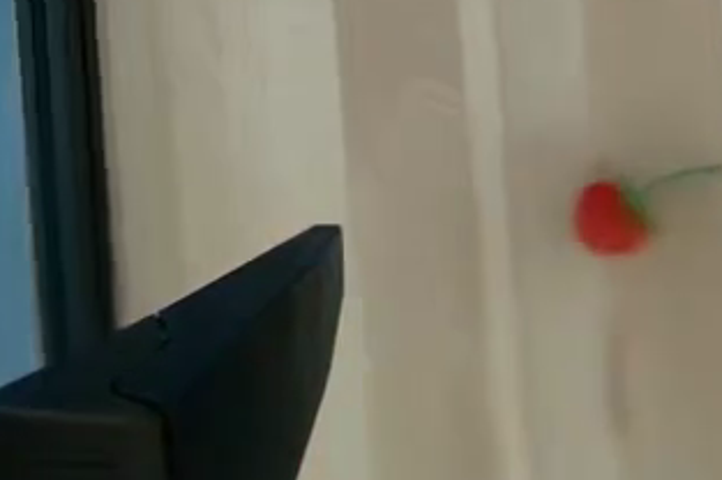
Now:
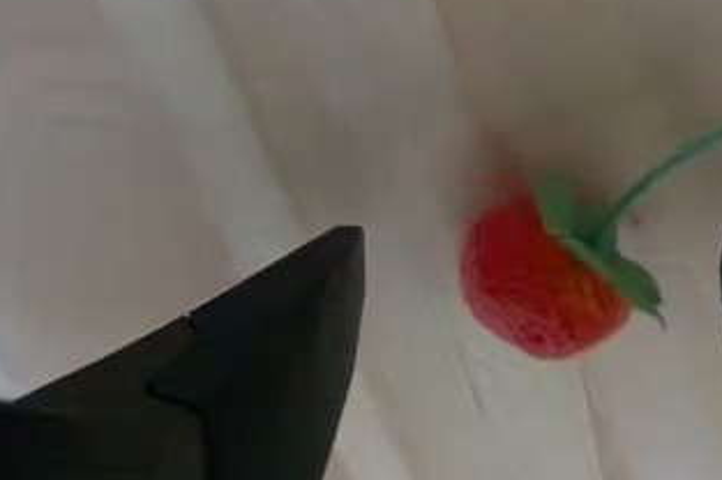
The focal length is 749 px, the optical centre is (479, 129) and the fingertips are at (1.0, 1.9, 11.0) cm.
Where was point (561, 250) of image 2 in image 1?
[625, 206]
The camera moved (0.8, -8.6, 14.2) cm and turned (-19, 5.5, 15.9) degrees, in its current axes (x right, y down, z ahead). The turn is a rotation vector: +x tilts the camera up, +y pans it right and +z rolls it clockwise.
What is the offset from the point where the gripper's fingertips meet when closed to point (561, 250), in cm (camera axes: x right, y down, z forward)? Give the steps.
Same point in image 1: (625, 206)
Lens distortion: small
Corrected for the turn = (625, 206) rotated by (19, -5.5, -15.9) degrees = (536, -76)
Disparity in y = -76 - 250 = -326 px
Pixels from centre = -76 - 129 = -205 px
Depth = (focal length * move down - pixels from centre * move ahead) / disparity = (749 * (-8.6) - (-205) * 14.2) / (-326) = (-6441.4 - (-2911)) / (-326) = -3530.4 / (-326) = 10.8 cm
Right of the camera = (x - centre x) * depth / focal length = (561 - 479) * 10.8 / 749 = 1.2 cm
Down from the camera = (y - centre y) * depth / focal length = (250 - 129) * 10.8 / 749 = 1.7 cm
Offset = (right, down, depth) - fingertips = (1.2, 1.7, 10.8) - (1.0, 1.9, 11.0) = (0.2, -0.2, -0.2) cm
Would the fingertips close on that exact spot? yes
